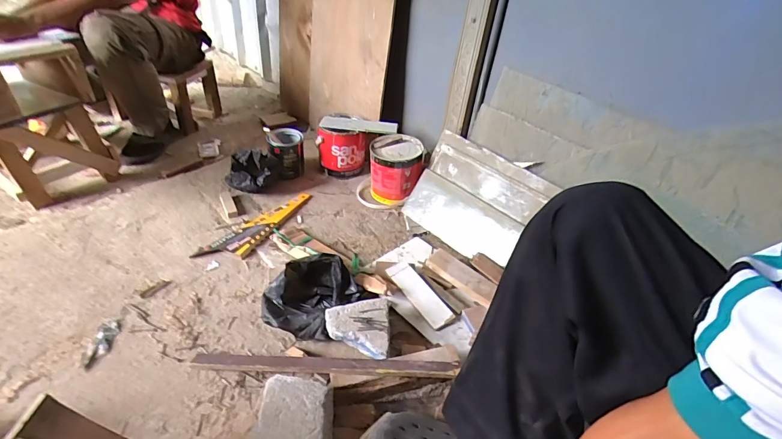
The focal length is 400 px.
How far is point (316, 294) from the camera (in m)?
0.791
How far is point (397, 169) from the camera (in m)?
1.123
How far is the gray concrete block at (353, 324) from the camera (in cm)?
78.5
